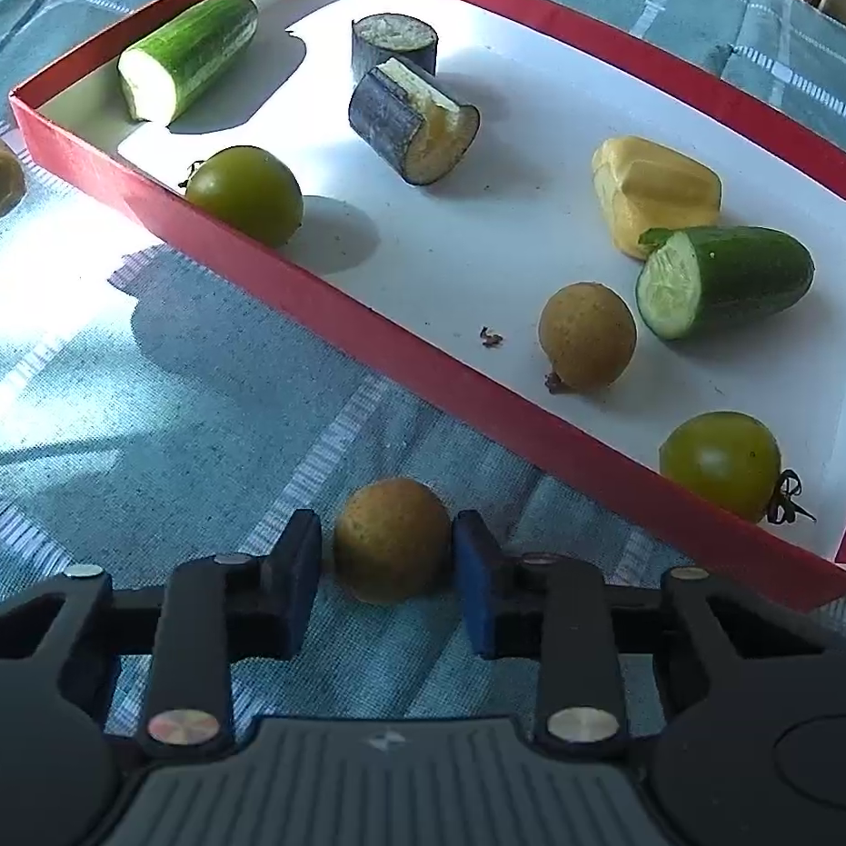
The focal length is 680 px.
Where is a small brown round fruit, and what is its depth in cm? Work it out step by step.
Location: (393, 539)
Edge pixels: (392, 477), (392, 603)
Apparent span = 603 - 477 = 126 px
Actual span ≈ 3.0 cm
Depth = focal length * actual span / apparent span = 680 * 3.0 / 126 = 16.2 cm
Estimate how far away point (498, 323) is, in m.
0.21
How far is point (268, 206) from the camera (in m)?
0.19
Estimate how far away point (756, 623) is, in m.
0.07
